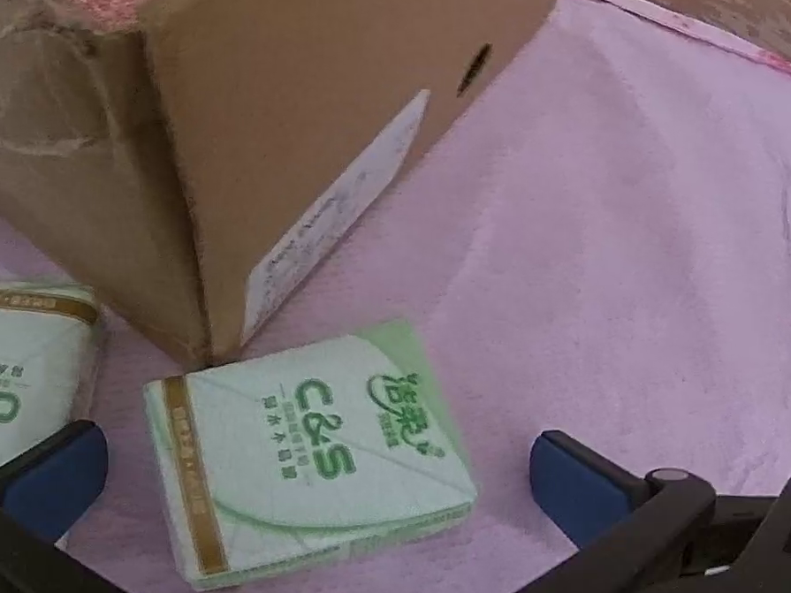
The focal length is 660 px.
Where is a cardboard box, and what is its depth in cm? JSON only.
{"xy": [188, 162], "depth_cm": 9.1}
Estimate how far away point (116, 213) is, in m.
0.110
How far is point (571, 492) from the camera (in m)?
0.112
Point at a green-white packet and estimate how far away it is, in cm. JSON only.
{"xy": [315, 453], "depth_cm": 13.0}
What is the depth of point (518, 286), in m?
0.178
